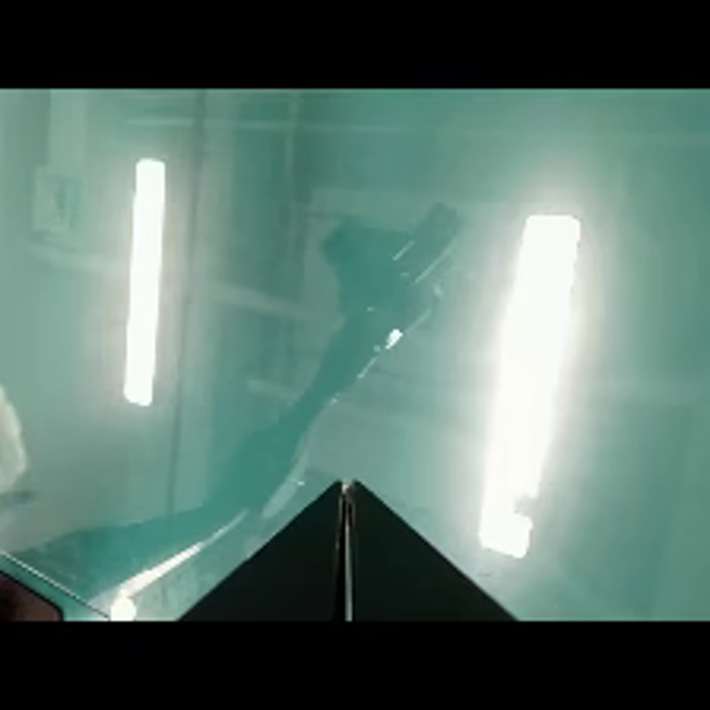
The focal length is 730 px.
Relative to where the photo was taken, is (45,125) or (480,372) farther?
(45,125)

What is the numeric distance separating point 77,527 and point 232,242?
311 millimetres

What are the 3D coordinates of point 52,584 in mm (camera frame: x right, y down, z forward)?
(-241, 179, 684)

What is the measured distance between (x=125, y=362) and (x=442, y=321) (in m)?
0.28

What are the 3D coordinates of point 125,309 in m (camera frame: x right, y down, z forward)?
(-0.144, -0.067, 0.570)

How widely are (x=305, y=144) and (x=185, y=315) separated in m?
0.15

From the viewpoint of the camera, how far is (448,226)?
400mm

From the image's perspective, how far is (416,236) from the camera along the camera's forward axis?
41.2 cm

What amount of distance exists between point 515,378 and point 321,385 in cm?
12.8

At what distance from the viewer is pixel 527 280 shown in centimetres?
37.8

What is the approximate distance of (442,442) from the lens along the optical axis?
420mm

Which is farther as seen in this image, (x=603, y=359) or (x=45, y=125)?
(x=45, y=125)

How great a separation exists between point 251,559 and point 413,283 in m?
0.32

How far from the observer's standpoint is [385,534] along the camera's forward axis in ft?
0.44

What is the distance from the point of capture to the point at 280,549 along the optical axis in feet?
0.42

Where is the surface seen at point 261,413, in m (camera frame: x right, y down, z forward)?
(-0.032, 0.013, 0.499)

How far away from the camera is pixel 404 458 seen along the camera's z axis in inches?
17.20

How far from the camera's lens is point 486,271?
0.39 meters

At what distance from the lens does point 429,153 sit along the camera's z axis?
40.1 centimetres
